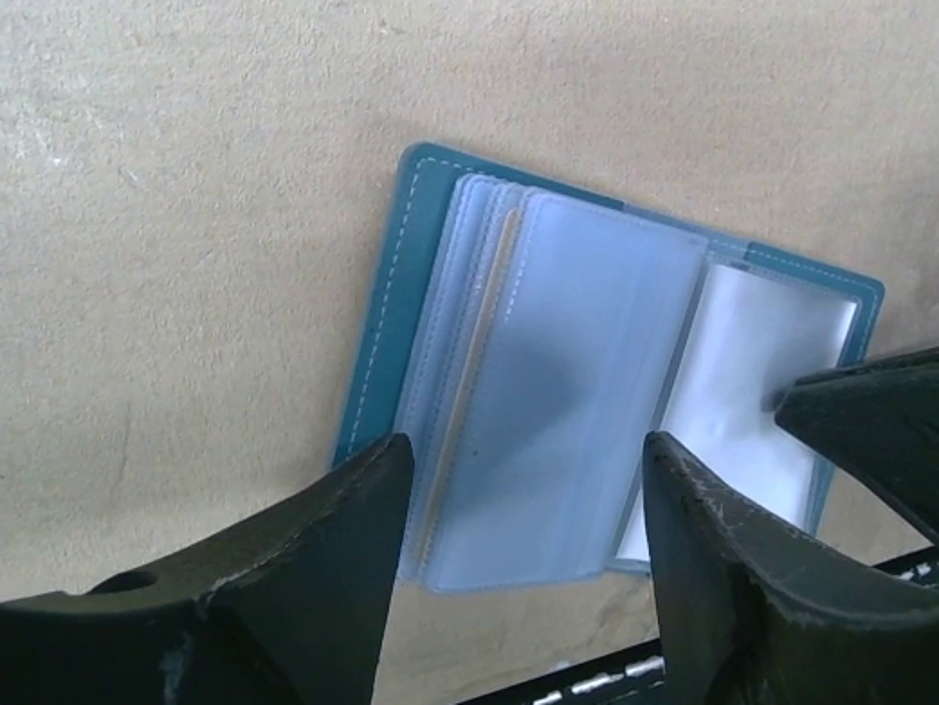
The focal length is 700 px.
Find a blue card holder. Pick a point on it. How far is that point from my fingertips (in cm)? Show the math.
Where the fingertips would meet: pixel (525, 449), depth ≈ 14.8 cm
Blue card holder: pixel (552, 323), depth ≈ 16.7 cm
Forward = object depth - fingertip depth = 16.7 - 14.8 = 1.9 cm
Right of the fingertips ≈ 0.5 cm
Down from the fingertips ≈ -2.7 cm
Total distance = √(forward² + right² + down²) = √(1.9² + 0.5² + (-2.7)²) = 3.3 cm
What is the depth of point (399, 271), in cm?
16.6
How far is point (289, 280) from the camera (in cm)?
15.8
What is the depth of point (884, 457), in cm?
18.7
